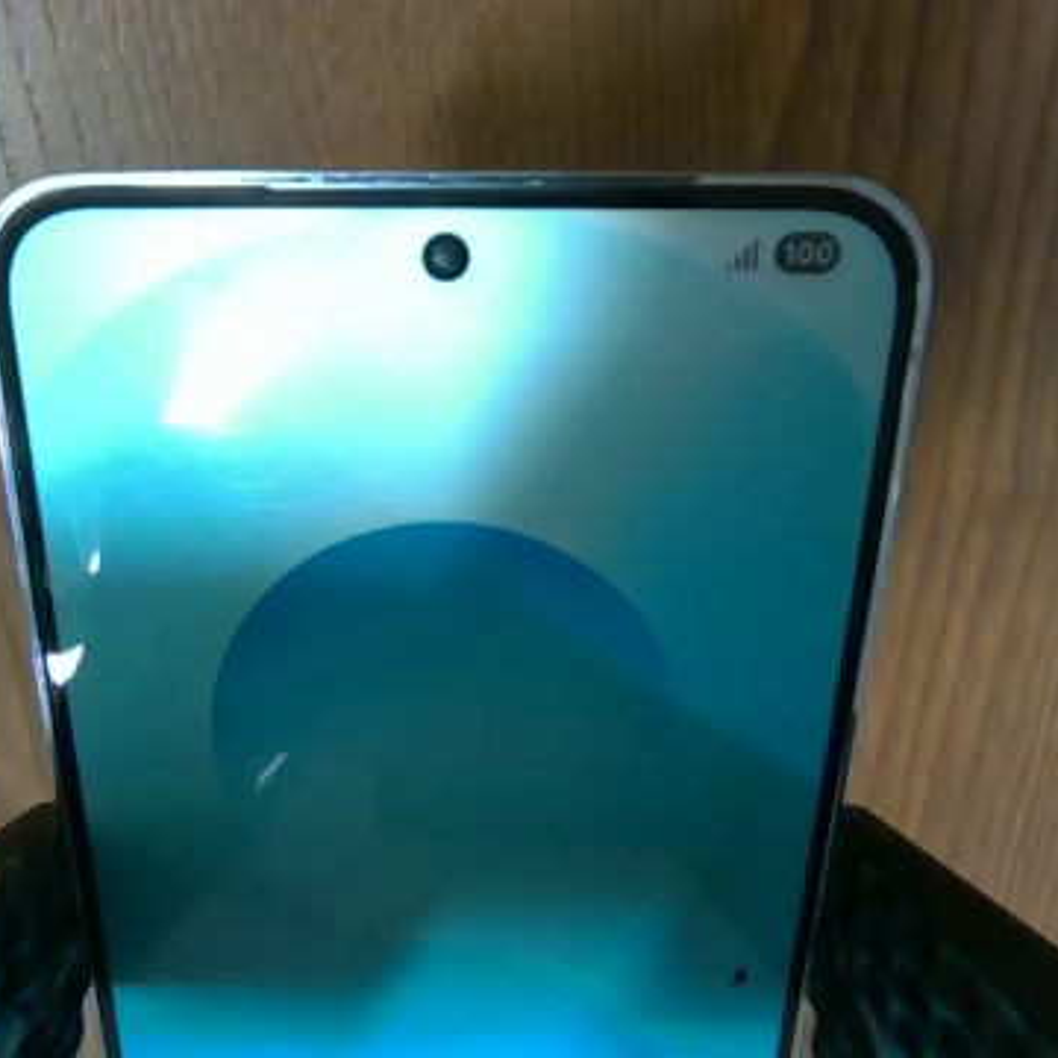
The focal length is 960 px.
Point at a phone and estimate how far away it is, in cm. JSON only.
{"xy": [451, 430], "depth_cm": 7.4}
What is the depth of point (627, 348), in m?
0.071
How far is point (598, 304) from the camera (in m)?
0.070
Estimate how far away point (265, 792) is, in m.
0.085
